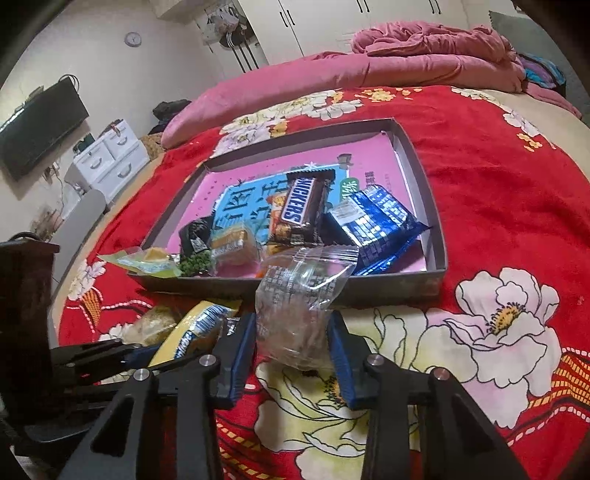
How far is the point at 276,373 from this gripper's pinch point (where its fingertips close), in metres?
0.039

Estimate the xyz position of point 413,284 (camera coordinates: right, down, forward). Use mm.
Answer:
(68, 14, 115)

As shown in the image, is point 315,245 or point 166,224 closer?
point 315,245

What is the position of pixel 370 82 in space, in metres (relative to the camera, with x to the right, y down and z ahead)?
(0.210, -0.472, 0.443)

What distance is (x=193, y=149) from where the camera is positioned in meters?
0.490

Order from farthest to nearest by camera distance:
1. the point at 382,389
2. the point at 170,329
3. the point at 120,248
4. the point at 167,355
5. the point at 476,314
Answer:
the point at 120,248 → the point at 170,329 → the point at 167,355 → the point at 476,314 → the point at 382,389

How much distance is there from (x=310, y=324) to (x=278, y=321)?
16 millimetres

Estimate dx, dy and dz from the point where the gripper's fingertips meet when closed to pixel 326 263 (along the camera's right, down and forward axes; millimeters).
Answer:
(15, -34, -24)

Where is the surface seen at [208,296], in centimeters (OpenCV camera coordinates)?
(-7.3, 3.3, 18.5)

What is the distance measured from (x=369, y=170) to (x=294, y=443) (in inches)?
9.66

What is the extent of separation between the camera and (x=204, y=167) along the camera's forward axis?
0.342m

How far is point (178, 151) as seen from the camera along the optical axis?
1.700ft

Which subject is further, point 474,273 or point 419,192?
point 419,192

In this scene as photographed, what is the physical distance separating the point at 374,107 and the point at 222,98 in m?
0.519

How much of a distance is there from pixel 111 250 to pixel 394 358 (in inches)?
19.53

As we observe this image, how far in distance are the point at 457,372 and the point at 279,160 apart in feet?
1.018

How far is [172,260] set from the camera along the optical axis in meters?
0.206

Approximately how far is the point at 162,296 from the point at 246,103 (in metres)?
0.577

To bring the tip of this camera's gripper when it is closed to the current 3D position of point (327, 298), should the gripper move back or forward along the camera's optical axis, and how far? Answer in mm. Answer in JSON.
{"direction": "back", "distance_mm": 31}

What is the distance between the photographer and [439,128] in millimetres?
214

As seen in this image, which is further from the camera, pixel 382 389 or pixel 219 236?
pixel 219 236

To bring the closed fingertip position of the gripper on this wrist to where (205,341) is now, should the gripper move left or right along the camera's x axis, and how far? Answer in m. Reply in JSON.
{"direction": "left", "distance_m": 0.062}

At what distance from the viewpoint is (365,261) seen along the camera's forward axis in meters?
0.139

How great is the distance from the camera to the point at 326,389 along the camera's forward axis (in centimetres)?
11.3

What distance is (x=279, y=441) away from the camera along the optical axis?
3.86 inches

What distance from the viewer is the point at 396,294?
12.5 cm

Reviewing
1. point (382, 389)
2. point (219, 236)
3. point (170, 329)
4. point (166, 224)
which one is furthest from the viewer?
point (166, 224)
